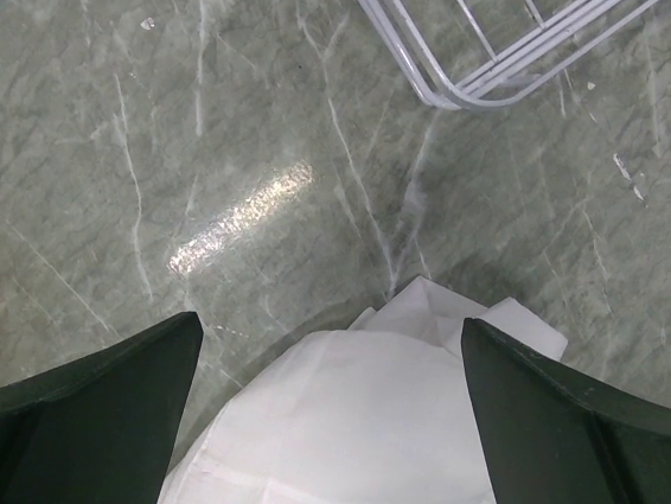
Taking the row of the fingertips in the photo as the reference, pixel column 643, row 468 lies below it.
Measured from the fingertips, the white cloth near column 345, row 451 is 131 mm away.
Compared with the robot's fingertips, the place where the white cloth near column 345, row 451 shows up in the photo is lower.
